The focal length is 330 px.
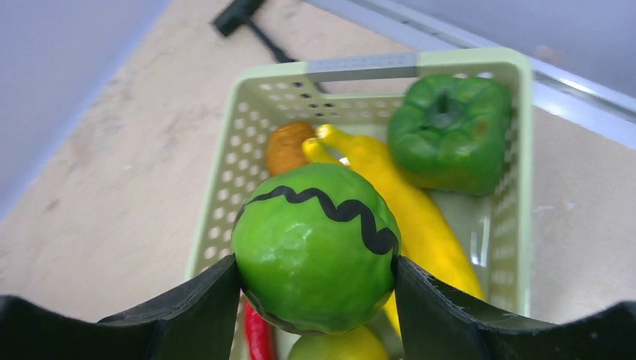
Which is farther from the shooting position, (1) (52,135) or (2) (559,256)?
(1) (52,135)

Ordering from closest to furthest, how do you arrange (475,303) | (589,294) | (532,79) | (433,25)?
(475,303), (532,79), (589,294), (433,25)

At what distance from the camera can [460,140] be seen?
176 millimetres

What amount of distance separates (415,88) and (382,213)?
0.361 ft

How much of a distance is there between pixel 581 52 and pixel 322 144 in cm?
23.5

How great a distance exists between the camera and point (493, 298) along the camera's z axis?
206mm

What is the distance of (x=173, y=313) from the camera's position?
76 mm

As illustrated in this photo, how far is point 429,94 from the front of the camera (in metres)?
0.20

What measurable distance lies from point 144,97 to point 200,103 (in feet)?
0.33

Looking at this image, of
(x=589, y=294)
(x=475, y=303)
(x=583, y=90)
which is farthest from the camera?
(x=583, y=90)

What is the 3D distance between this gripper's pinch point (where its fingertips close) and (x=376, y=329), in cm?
12.5

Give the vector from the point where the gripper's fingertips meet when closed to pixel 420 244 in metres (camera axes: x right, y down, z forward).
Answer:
(0.067, 0.005, 0.073)

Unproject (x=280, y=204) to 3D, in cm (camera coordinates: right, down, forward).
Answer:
(-1.6, 0.8, 12.1)

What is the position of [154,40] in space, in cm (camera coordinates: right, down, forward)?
(-23.8, -20.3, 45.4)

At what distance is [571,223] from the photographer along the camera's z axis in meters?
0.23

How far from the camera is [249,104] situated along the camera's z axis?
0.898 ft

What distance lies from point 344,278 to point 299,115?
21.5cm

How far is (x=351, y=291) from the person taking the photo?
114mm

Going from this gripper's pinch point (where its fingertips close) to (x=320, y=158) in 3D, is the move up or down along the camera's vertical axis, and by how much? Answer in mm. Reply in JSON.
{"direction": "up", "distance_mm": 53}

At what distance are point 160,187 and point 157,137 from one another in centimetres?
6.8

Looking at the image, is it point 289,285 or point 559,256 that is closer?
point 289,285

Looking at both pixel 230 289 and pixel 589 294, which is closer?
pixel 230 289

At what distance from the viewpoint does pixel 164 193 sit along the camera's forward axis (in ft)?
1.21

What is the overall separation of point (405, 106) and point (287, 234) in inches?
5.09

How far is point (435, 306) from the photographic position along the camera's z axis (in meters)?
0.09

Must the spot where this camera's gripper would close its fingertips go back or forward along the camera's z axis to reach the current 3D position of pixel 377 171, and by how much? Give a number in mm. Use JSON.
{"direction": "forward", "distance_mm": 89}

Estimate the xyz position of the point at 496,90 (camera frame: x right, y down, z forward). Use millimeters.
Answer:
(98, -53, 183)
